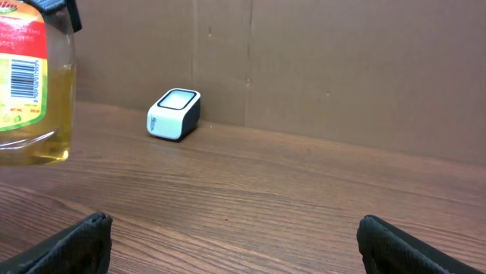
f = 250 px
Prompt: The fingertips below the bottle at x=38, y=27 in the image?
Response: Yes.

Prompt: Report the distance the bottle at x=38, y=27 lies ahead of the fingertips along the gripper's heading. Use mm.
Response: ~115 mm.

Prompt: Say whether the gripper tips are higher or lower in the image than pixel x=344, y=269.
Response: Higher.

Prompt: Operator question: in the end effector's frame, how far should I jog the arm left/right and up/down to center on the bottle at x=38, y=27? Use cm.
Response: 14.3 cm to the left and 6.9 cm up.

